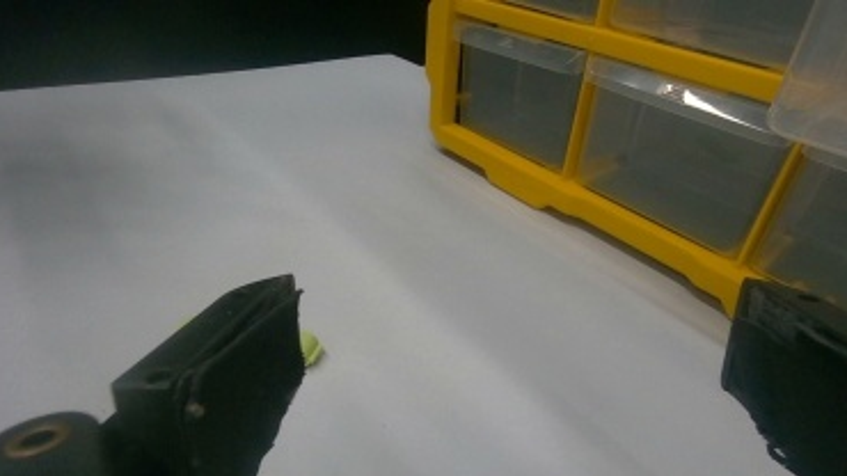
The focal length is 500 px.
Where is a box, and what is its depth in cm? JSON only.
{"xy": [683, 156], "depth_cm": 27.0}
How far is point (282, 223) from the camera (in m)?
0.311
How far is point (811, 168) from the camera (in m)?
0.225
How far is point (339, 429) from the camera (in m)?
0.193
